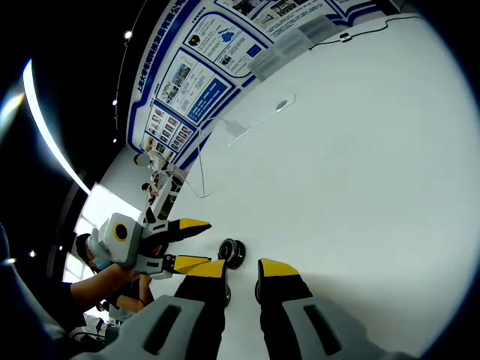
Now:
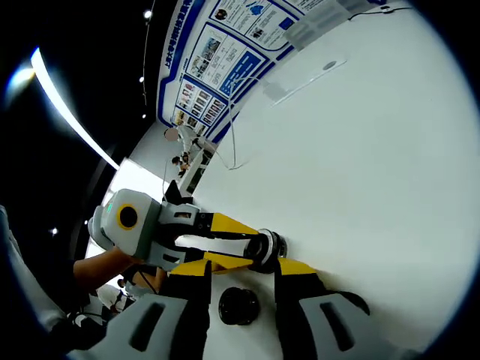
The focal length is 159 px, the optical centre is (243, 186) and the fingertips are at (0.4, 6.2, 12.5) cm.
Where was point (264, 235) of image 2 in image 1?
[229, 242]
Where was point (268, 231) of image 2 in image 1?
[232, 240]
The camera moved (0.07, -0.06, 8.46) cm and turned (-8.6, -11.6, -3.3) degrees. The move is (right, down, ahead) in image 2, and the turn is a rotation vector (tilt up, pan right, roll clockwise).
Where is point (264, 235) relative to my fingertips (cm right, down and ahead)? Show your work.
Same point in image 1: (229, 242)
Lens distortion: too large to triangulate
Depth by eye ≈ 13.7 cm
Right of the camera ≈ 1.9 cm
Down from the camera ≈ 4.4 cm
Offset = (right, down, depth) − fingertips = (1.9, 4.4, 13.7) − (0.4, 6.2, 12.5) = (1.5, -1.8, 1.2) cm
If I closed now, would that point be between the fingertips? maybe
